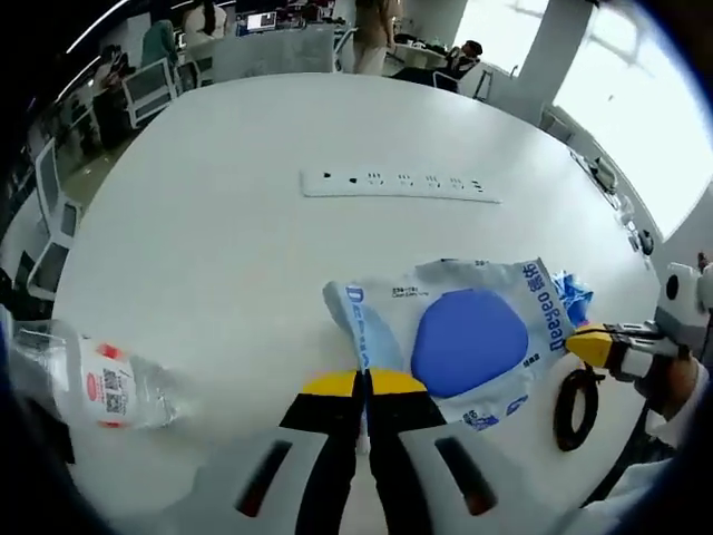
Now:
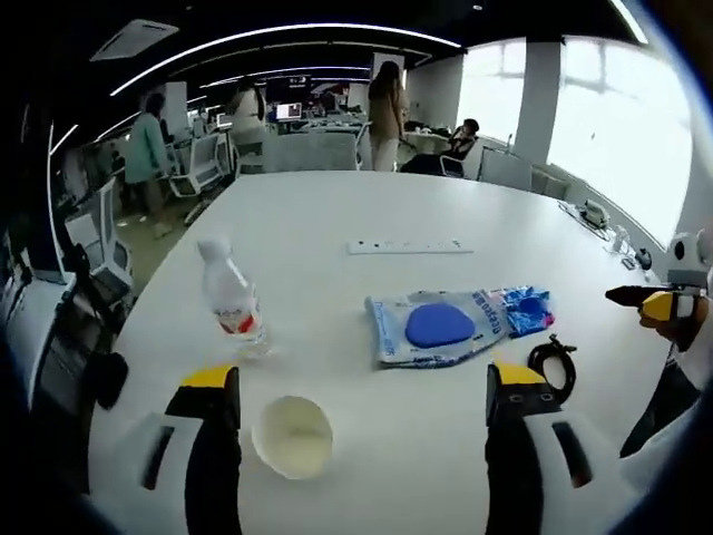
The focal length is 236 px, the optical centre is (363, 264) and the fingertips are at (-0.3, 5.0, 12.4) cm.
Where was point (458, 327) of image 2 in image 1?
[505, 340]
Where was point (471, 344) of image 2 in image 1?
[522, 377]
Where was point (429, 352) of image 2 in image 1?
[454, 406]
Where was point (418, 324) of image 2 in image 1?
[436, 341]
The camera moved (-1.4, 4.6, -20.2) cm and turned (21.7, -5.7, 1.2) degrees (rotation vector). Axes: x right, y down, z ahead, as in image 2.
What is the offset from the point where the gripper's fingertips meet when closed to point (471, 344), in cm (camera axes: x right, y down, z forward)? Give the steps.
In image 1: (522, 377)
Lens distortion: too large to triangulate
Estimated depth ≈ 30.2 cm
Right of the camera ≈ 15.8 cm
Down from the camera ≈ 11.7 cm
Offset = (right, down, depth) − fingertips = (15.8, 11.7, 30.2) − (-0.3, 5.0, 12.4) = (16.1, 6.7, 17.8) cm
Between the fingers? no
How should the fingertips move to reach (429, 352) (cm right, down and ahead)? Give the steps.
In image 1: (454, 406)
Lens distortion: too large to triangulate
Estimated depth ≈ 29.2 cm
Right of the camera ≈ 8.9 cm
Down from the camera ≈ 11.8 cm
Offset = (right, down, depth) − fingertips = (8.9, 11.8, 29.2) − (-0.3, 5.0, 12.4) = (9.2, 6.8, 16.8) cm
Between the fingers? no
